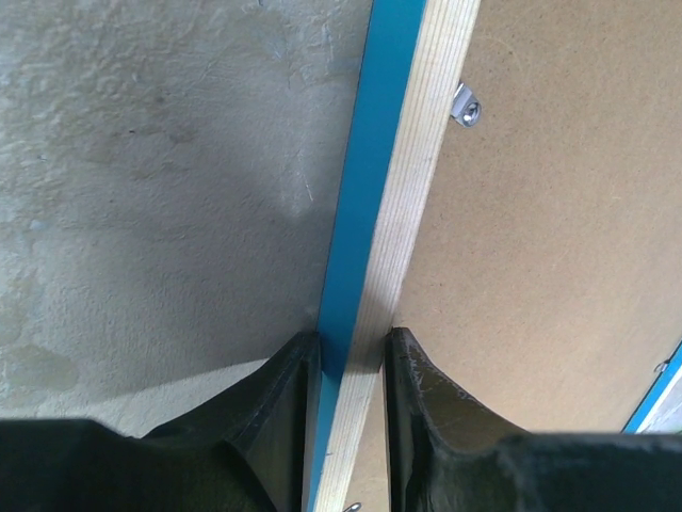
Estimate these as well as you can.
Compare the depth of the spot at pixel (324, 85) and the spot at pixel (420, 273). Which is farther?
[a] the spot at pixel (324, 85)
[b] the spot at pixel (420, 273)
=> [b]
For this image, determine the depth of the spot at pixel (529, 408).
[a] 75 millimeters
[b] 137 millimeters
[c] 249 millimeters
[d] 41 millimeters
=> [c]
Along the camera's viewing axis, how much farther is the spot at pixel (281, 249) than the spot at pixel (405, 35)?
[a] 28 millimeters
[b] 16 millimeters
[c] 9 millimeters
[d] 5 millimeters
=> [a]
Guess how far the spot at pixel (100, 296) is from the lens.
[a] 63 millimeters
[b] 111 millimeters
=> [b]
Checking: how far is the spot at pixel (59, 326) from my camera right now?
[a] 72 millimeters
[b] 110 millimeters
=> [b]
